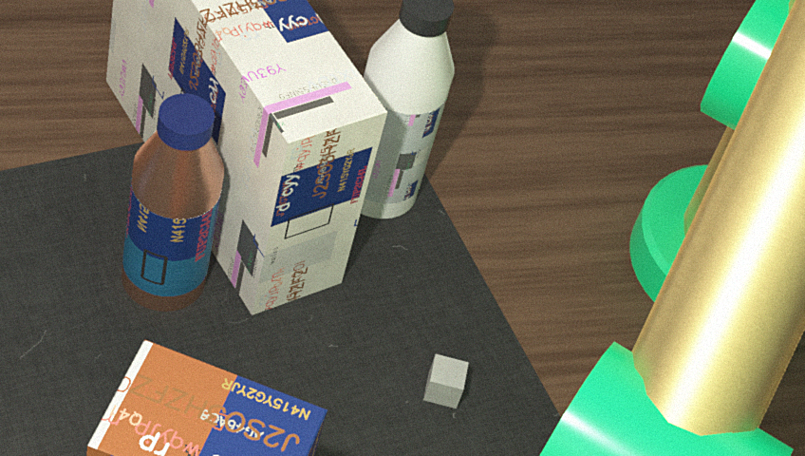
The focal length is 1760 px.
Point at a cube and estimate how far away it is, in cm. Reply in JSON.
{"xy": [445, 381], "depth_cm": 102.5}
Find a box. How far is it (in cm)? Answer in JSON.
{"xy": [264, 129], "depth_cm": 95.4}
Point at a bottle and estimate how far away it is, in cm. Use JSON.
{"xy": [409, 101], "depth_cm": 103.6}
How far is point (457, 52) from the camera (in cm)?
122.9
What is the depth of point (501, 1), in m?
1.27
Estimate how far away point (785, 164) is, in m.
0.85
